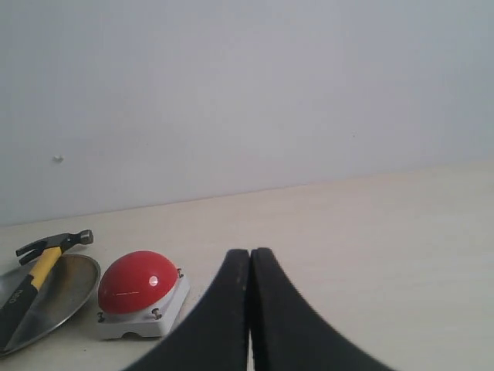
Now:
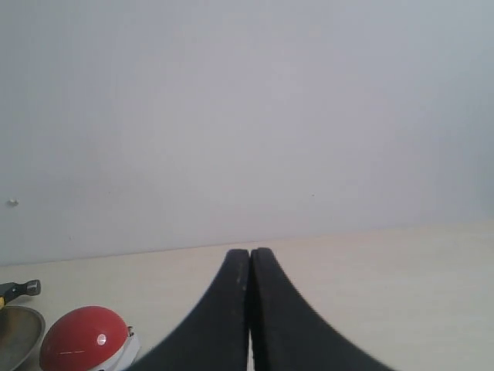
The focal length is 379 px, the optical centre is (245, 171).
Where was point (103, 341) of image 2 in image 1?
[155, 282]
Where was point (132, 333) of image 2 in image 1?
[181, 275]
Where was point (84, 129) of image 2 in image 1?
[116, 81]
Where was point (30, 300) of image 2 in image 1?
[85, 248]
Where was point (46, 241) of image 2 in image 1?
[93, 193]
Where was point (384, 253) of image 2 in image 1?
[431, 189]
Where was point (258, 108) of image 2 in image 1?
[292, 44]
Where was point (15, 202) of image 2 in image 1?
[60, 158]
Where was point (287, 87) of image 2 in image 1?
[322, 17]
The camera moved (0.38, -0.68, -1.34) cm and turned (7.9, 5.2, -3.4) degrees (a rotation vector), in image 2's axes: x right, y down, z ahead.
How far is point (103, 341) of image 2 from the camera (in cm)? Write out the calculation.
Same point in image 1: (155, 282)
Lens distortion: small
With the camera's turn undone = (155, 282) rotated by (-7.9, -5.2, 3.4) degrees = (103, 338)
Shift in y = 338 - 341 = -3 px, too small to triangulate
Depth ≈ 40.7 cm
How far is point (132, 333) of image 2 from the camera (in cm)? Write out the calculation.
Same point in image 1: (181, 275)
Lens distortion: small
With the camera's turn undone = (181, 275) rotated by (-7.9, -5.2, 3.4) degrees = (133, 331)
Shift in y = 331 - 333 = -2 px, too small to triangulate
Depth ≈ 45.1 cm
